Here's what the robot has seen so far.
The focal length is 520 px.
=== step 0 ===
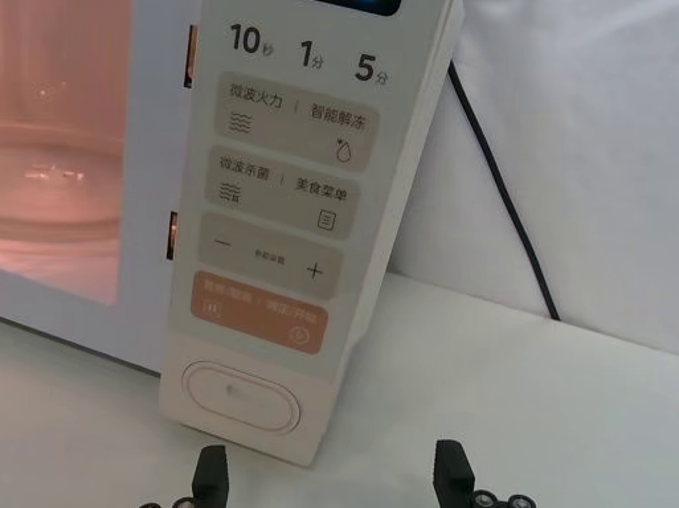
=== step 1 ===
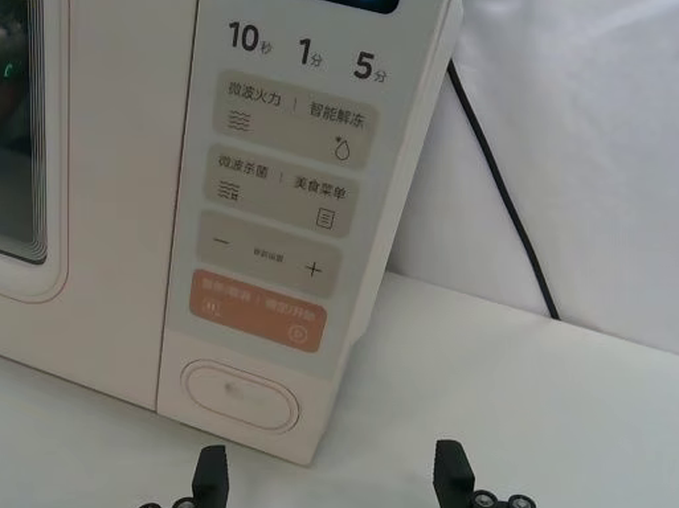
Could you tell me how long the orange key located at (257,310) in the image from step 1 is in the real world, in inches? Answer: 2.3 in
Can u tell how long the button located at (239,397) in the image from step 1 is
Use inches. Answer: 2.3 in
